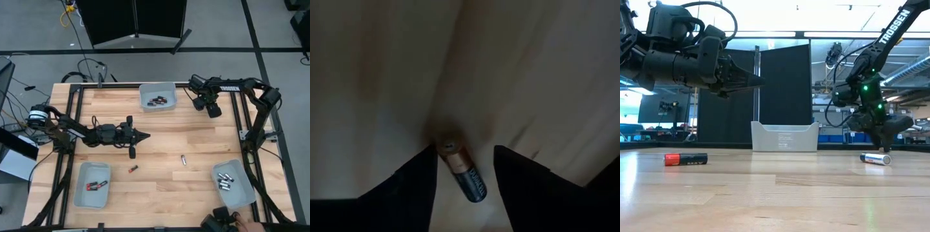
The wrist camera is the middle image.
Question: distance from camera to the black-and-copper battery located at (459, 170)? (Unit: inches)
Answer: 4.1 in.

